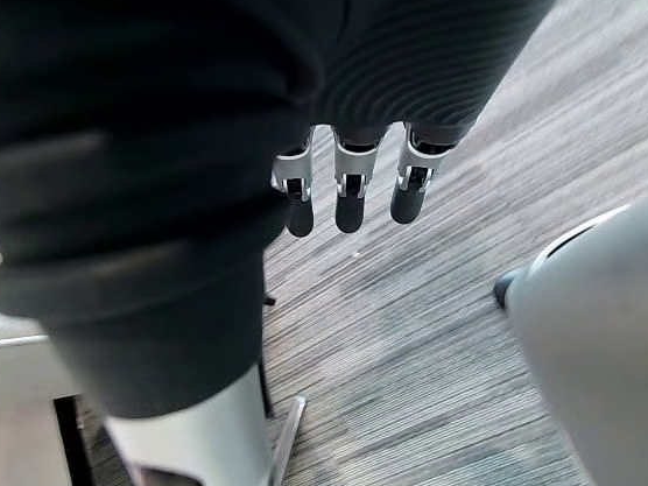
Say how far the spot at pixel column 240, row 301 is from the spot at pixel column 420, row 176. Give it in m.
0.098 m
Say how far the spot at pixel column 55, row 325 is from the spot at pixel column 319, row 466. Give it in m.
0.680 m
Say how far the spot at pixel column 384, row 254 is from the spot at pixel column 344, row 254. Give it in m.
0.075 m
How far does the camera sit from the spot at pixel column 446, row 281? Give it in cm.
56.6 cm
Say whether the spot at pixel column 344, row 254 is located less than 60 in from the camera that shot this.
yes
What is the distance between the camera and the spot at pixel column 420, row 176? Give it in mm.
136 mm
